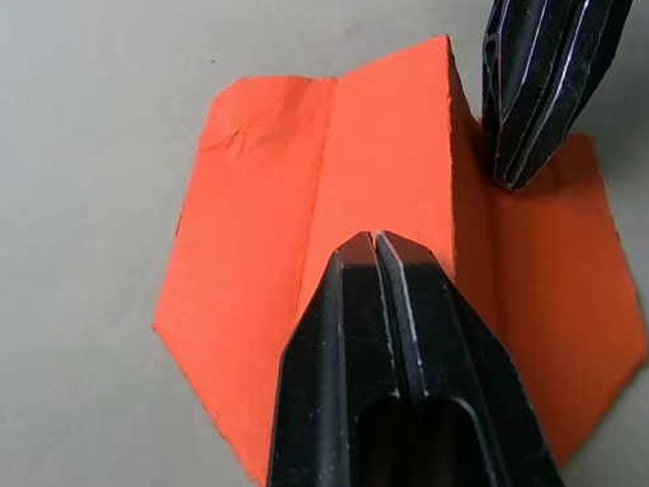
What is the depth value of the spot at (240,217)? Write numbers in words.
Thirteen centimetres.

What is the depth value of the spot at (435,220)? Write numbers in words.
Ten centimetres.

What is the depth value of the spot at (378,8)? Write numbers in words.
Eighteen centimetres.

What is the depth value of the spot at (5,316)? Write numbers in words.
Twelve centimetres.

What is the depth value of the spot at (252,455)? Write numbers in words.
Ten centimetres.

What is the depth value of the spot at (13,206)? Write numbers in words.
Thirteen centimetres.

